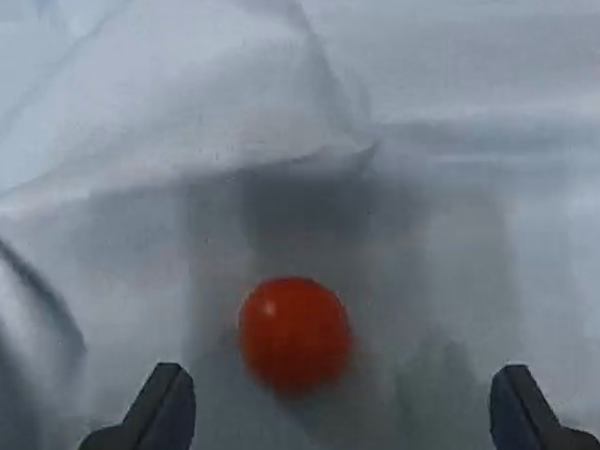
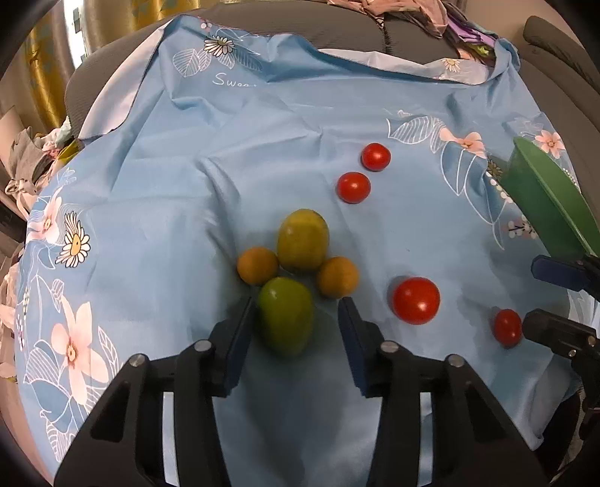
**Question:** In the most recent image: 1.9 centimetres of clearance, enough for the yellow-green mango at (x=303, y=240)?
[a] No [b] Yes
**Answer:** [a]

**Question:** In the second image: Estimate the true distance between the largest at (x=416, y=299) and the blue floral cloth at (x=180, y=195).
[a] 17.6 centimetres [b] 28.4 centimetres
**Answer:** [a]

